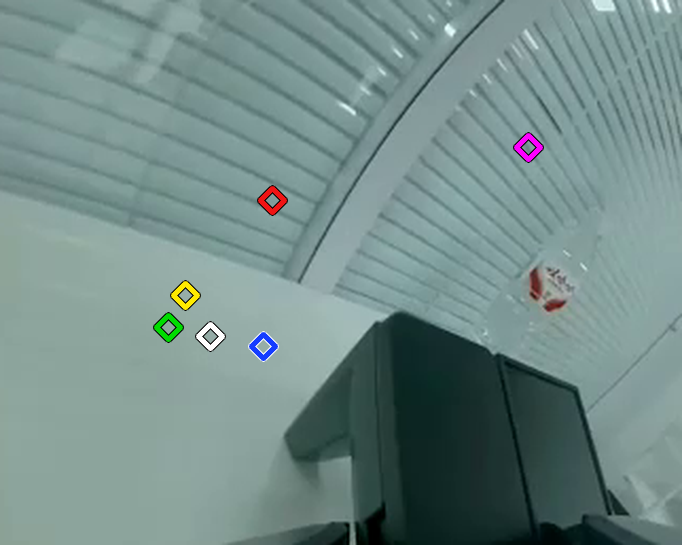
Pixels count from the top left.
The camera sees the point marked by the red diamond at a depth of 32.5 centimetres.
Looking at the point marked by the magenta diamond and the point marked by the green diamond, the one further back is the point marked by the magenta diamond.
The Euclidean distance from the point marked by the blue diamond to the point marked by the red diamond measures 14.7 centimetres.
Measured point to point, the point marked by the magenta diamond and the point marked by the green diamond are 40.5 centimetres apart.
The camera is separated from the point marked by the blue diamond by 23.7 centimetres.
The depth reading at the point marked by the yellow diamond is 24.4 centimetres.
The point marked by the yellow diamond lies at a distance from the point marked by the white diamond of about 4.3 centimetres.
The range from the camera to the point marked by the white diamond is 22.0 centimetres.
